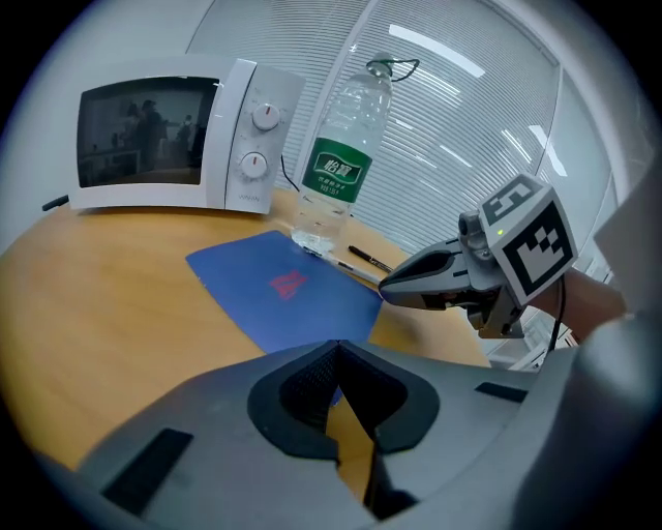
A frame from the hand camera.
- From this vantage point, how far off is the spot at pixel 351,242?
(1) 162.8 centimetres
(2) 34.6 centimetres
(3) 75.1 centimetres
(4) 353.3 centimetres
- 2
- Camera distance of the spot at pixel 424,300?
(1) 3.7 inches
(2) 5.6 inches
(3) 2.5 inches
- 2
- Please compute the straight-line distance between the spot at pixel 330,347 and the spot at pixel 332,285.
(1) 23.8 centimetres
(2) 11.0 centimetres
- 2
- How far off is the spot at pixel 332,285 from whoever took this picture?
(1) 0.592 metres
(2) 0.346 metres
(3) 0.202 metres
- 3
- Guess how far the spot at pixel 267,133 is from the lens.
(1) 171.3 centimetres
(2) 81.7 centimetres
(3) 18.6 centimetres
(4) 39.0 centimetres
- 3
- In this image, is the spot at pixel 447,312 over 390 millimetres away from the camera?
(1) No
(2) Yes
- 1
